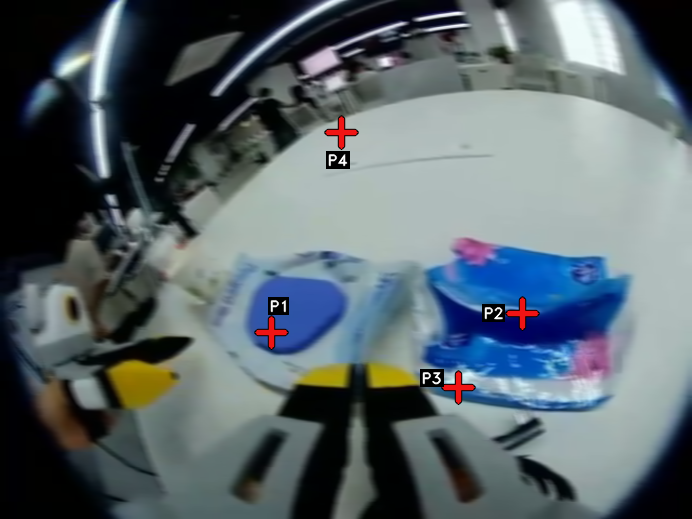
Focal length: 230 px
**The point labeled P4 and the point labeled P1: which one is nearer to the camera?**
The point labeled P1.

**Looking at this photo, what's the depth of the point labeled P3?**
10.2 centimetres.

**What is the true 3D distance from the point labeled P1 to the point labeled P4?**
67.1 centimetres.

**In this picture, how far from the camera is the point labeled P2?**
9.3 centimetres.

